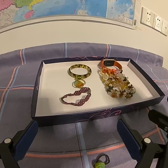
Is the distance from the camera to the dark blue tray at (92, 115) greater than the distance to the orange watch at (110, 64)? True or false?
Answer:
False.
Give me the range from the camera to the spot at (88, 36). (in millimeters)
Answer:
Looks like 349 mm.
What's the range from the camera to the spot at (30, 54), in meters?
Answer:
Approximately 0.313 m.
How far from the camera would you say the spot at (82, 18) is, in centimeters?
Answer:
Around 29.6 cm.
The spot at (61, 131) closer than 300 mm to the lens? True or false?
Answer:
True.
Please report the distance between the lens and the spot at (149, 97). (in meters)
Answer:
Somewhere near 0.220 m.
